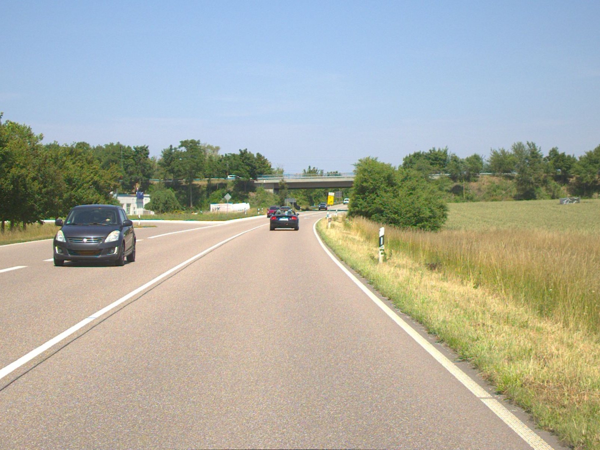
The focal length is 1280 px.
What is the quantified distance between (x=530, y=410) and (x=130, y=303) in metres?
10.5

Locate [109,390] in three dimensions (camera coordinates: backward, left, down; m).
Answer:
(-10.42, 1.55, 1.34)

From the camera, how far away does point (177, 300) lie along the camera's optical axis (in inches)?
782

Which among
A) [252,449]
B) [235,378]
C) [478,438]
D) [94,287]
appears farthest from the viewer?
[94,287]

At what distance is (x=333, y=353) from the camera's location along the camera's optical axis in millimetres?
13113

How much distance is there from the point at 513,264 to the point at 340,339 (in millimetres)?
9301

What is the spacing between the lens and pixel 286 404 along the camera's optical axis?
9.84 meters

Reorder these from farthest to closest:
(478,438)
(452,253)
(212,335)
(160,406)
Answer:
(452,253)
(212,335)
(160,406)
(478,438)

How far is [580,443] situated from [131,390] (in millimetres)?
3891

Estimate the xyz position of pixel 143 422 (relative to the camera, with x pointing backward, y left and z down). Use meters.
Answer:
(-8.95, 1.09, 1.37)

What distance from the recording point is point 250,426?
29.0ft

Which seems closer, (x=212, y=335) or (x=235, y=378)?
(x=235, y=378)

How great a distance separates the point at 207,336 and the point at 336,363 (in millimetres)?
2698

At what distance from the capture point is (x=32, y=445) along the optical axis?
8057 mm

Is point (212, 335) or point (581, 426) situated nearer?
point (581, 426)

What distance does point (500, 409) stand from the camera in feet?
31.6

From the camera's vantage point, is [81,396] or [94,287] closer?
[81,396]

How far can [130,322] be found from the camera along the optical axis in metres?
16.2

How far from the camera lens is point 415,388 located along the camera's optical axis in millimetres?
10670

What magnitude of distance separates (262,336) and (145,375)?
11.4 feet

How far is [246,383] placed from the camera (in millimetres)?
10815

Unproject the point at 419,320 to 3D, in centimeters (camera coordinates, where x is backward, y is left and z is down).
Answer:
(-1691, -157, 125)

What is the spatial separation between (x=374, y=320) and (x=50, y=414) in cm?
816
